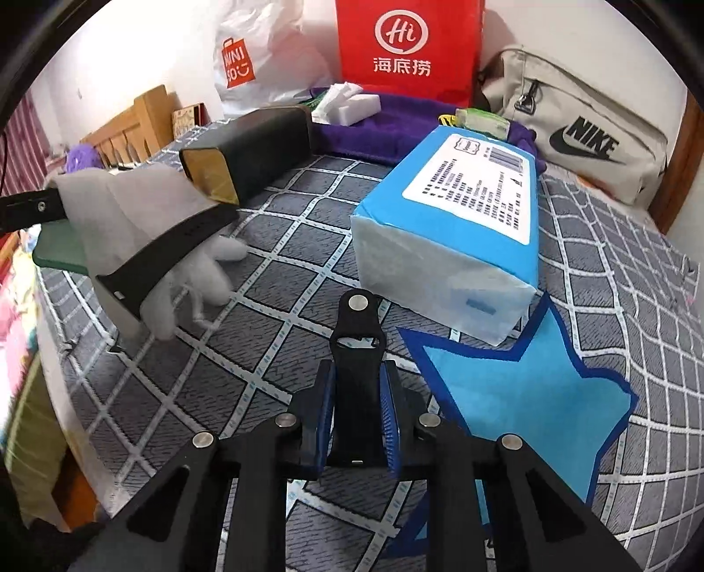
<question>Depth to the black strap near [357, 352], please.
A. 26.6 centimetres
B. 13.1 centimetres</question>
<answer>B.</answer>
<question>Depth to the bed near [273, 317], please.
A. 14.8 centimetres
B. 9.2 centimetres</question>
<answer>A.</answer>
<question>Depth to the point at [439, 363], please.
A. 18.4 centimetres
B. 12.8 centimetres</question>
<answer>B.</answer>
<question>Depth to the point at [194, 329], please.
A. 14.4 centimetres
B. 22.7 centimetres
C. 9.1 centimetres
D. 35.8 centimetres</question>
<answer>A.</answer>
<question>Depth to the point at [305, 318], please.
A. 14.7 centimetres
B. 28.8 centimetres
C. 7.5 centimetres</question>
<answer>A.</answer>
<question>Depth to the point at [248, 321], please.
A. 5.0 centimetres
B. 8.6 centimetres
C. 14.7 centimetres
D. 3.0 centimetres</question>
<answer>C.</answer>
